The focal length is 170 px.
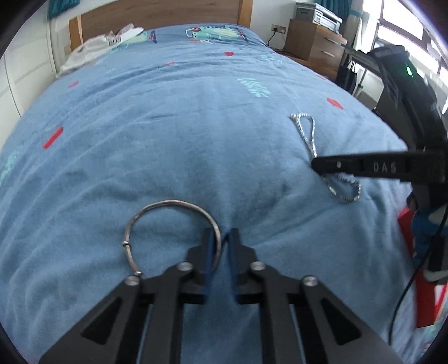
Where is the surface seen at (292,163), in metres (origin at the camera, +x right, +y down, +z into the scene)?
(0.068, -0.024, 0.155)

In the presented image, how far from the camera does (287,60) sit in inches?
21.85

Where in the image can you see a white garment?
(98, 47)

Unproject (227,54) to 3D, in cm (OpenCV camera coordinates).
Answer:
(2.1, -44.2, 44.3)

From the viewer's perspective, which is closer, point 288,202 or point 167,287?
point 167,287

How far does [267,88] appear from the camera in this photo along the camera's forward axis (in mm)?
273

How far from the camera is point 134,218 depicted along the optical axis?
11.2cm

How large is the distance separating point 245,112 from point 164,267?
0.628ft

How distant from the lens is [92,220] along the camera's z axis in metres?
0.106

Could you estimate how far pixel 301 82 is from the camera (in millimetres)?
349

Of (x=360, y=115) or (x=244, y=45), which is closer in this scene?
(x=360, y=115)

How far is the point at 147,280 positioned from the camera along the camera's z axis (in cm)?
7.0

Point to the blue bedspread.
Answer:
(179,134)

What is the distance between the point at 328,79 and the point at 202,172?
1.934m

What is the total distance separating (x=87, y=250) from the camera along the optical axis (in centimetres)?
9.3

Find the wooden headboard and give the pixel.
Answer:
(157,14)

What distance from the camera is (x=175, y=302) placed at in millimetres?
55

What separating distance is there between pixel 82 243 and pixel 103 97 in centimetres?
25.8

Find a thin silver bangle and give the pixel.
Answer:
[157,209]

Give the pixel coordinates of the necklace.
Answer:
(306, 134)

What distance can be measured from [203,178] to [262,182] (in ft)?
0.159

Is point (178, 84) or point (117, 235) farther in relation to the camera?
point (178, 84)
